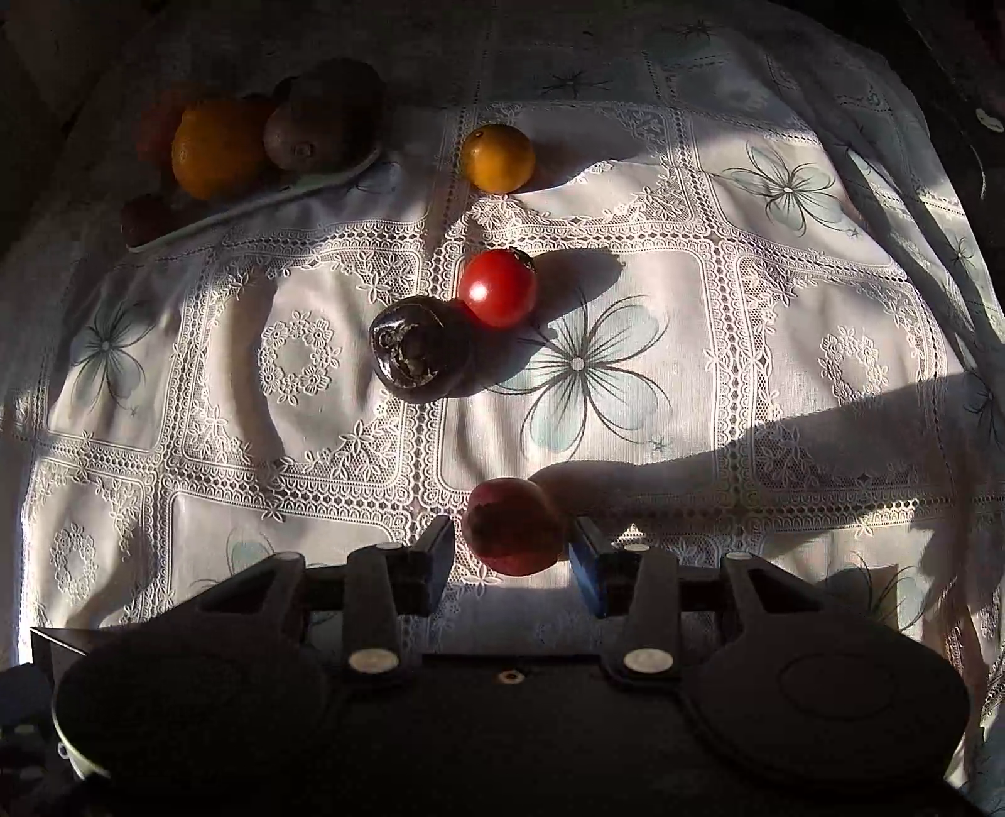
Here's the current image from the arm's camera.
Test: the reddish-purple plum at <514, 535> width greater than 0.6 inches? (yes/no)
Yes.
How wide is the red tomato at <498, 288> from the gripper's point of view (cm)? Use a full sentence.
The span of the red tomato at <498, 288> from edge to edge is 3.2 centimeters.
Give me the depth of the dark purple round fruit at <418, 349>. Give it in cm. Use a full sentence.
From the viewpoint of this photo, the dark purple round fruit at <418, 349> is 18.0 centimeters away.
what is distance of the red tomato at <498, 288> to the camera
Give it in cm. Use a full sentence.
The camera is separated from the red tomato at <498, 288> by 18.1 centimeters.
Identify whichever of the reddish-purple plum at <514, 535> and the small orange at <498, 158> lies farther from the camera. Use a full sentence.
For the reddish-purple plum at <514, 535> versus the small orange at <498, 158>, the deeper object is the small orange.
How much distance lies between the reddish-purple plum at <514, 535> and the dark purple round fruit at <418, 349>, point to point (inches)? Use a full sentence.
In the real scene, the reddish-purple plum at <514, 535> and the dark purple round fruit at <418, 349> are separated by 3.1 inches, point to point.
